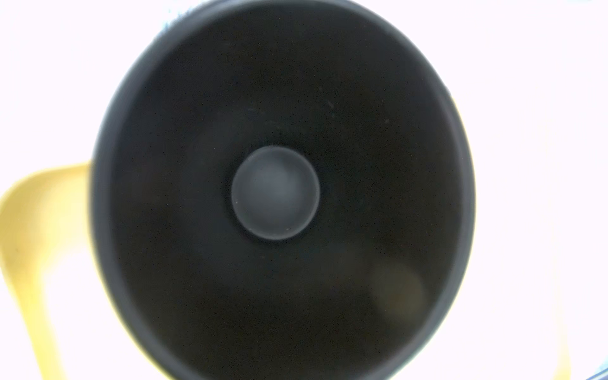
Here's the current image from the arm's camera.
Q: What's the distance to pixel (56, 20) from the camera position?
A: 12.6 centimetres from the camera.
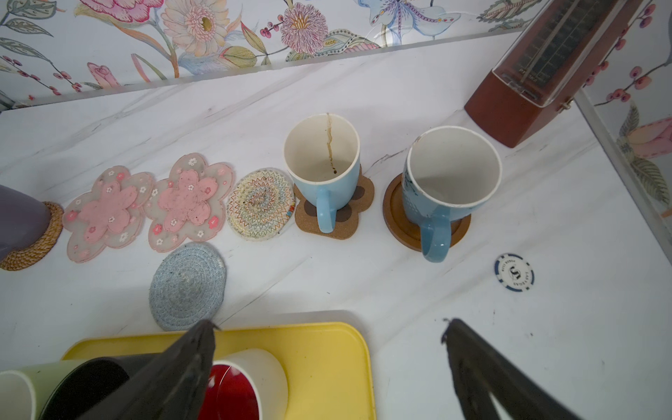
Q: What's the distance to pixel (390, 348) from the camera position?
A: 26.3 centimetres from the camera.
